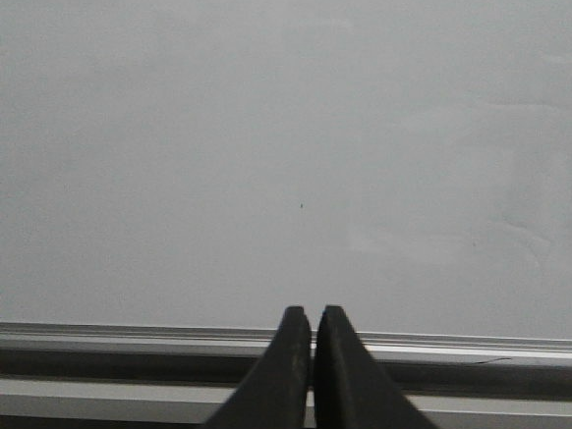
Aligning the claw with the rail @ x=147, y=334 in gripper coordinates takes 10.5 centimetres left and 11.8 centimetres down.
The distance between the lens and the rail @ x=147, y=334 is 31.5 centimetres.
